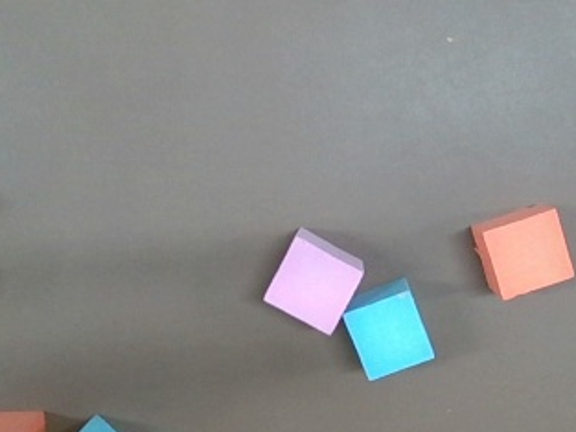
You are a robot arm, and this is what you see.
If you scanned the image starting at its left edge, which would you reach last, the purple block seen at x=317, y=278 or the orange block seen at x=521, y=247?
the orange block
To shove the orange block seen at x=521, y=247 toward the middle of the image, which side of it do you press on, right or left?
right
